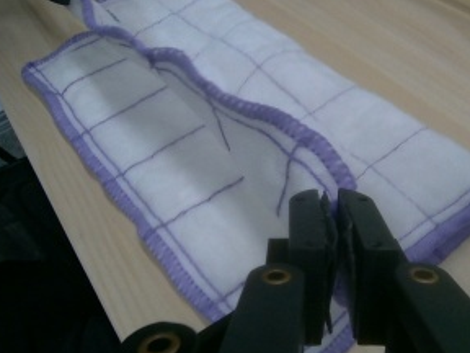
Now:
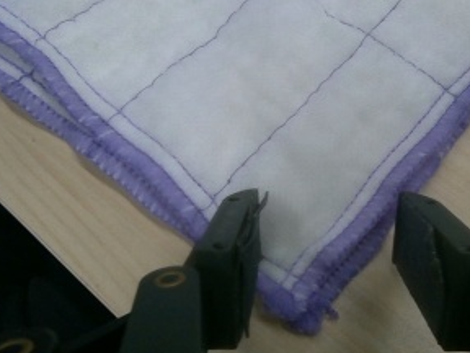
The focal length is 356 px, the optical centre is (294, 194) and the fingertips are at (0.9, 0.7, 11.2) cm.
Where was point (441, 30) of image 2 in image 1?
[432, 169]
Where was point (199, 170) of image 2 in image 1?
[212, 275]
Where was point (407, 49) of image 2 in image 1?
[400, 182]
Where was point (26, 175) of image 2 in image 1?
[102, 246]
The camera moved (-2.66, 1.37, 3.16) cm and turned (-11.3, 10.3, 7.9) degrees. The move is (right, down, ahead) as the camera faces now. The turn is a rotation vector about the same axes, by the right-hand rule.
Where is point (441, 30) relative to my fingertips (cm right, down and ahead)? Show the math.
In image 1: (432, 169)
Lens distortion: small
Without the rotation = (432, 169) rotated by (11.3, -10.3, -7.9) degrees = (357, 85)
Parallax in x = 357 - 441 = -84 px
Pixels from centre = 357 - 294 = 63 px
Depth = (focal length * move right - pixels from centre * move ahead) / parallax = (356 * (-2.66) - 63 * 3.16) / (-84) = (-946.96 - 199.08) / (-84) = -1146.04 / (-84) = 13.6 cm
Right of the camera = (x - centre x) * depth / focal length = (441 - 294) * 13.6 / 356 = 5.6 cm
Down from the camera = (y - centre y) * depth / focal length = (30 - 194) * 13.6 / 356 = -6.3 cm
From the fingertips = (right, down, depth) - fingertips = (5.6, -6.3, 13.6) - (0.9, 0.7, 11.2) = (4.7, -7.0, 2.4) cm
Is that point where the fingertips would close? no
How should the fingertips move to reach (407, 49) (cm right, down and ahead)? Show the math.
In image 1: (400, 182)
Lens distortion: small
Without the rotation = (400, 182) rotated by (11.3, -10.3, -7.9) degrees = (328, 102)
Parallax in x = 328 - 407 = -79 px
Pixels from centre = 328 - 294 = 34 px
Depth = (focal length * move right - pixels from centre * move ahead) / parallax = (356 * (-2.66) - 34 * 3.16) / (-79) = (-946.96 - 107.44) / (-79) = -1054.4 / (-79) = 13.3 cm
Right of the camera = (x - centre x) * depth / focal length = (407 - 294) * 13.3 / 356 = 4.2 cm
Down from the camera = (y - centre y) * depth / focal length = (49 - 194) * 13.3 / 356 = -5.4 cm
From the fingertips = (right, down, depth) - fingertips = (4.2, -5.4, 13.3) - (0.9, 0.7, 11.2) = (3.3, -6.1, 2.1) cm
Is that point where the fingertips would close? no
